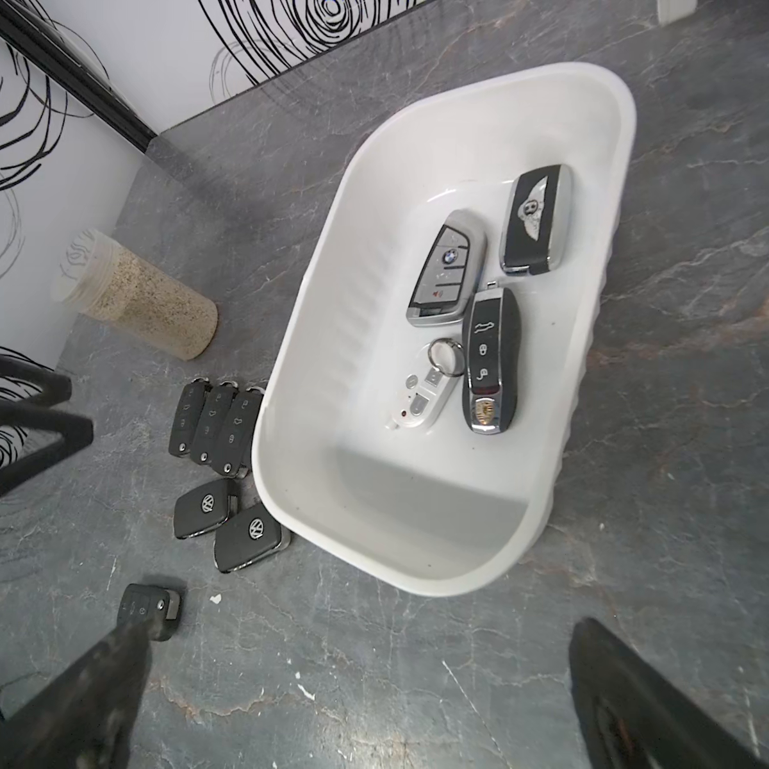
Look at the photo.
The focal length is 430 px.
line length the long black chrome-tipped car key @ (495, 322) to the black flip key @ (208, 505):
24 centimetres
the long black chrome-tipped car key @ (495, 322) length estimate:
8 centimetres
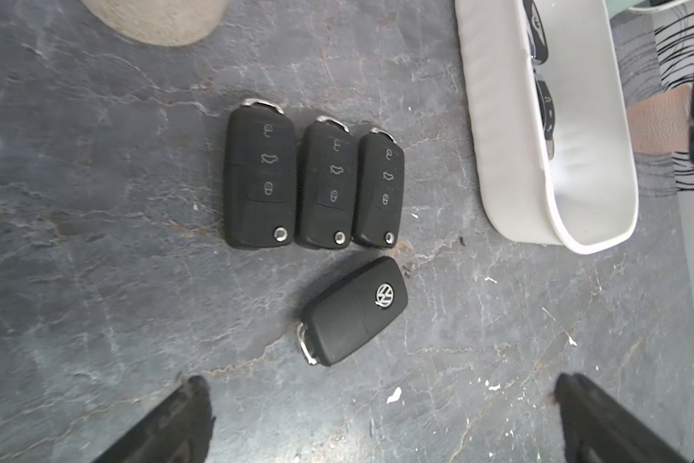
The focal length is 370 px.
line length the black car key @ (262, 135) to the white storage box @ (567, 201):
31 centimetres
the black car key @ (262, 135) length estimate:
7 centimetres
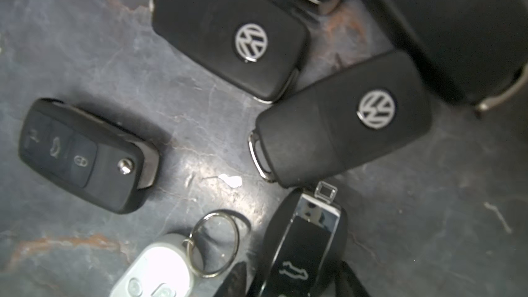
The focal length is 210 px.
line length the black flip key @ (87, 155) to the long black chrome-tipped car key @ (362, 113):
12 centimetres
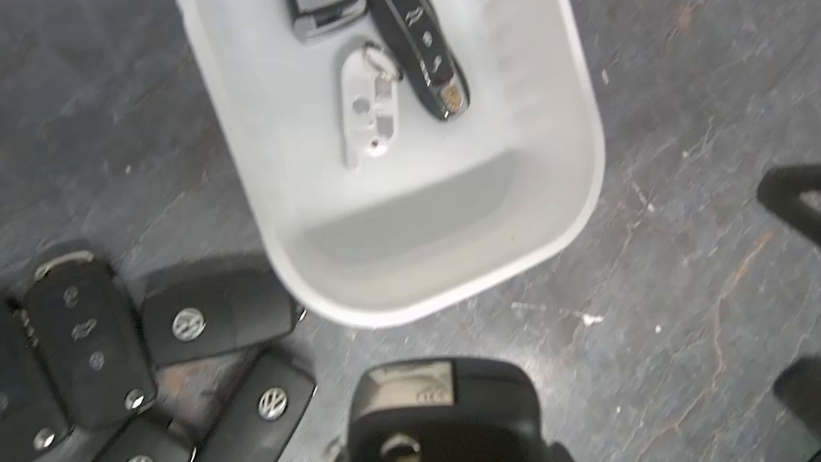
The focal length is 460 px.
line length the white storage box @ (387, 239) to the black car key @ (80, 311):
14 centimetres
